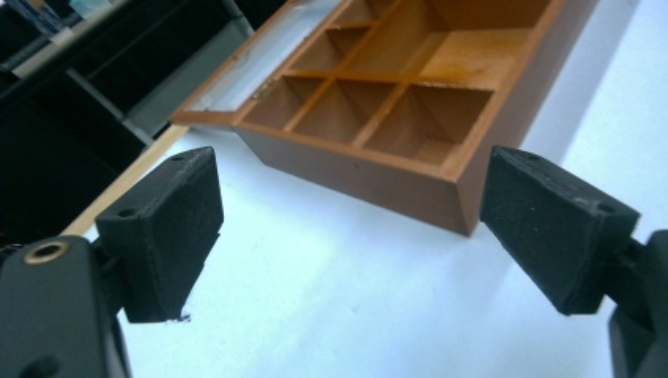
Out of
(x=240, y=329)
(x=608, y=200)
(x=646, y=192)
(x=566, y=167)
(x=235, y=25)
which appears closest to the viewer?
(x=608, y=200)

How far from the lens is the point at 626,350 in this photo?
2.40 inches

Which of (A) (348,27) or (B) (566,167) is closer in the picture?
(B) (566,167)

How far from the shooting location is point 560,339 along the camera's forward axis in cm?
14.2

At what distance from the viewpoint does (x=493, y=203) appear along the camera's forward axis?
9.8 cm

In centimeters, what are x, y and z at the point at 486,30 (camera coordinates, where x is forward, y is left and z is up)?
(29.1, -13.2, 13.5)

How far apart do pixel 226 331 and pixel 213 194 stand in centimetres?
14.4

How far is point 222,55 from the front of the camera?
183.7cm

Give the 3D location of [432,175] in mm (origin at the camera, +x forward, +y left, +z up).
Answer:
(160, -47, 6)

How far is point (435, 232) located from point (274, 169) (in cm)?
15.6

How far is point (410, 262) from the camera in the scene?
0.191 metres

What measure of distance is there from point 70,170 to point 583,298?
1717mm

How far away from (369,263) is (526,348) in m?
0.087

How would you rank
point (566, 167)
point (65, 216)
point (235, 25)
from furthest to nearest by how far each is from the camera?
point (235, 25) → point (65, 216) → point (566, 167)

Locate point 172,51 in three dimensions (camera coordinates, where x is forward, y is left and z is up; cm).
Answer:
(182.7, 86.2, 74.0)

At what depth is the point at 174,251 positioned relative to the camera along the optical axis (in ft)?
0.248

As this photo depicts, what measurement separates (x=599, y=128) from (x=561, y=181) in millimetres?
154

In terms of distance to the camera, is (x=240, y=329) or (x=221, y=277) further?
(x=221, y=277)

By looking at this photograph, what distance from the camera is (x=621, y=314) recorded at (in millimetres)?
65

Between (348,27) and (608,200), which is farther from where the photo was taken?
(348,27)

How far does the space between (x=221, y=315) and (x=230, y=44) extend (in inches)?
74.77

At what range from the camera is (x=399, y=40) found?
292 millimetres

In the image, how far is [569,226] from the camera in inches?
2.85
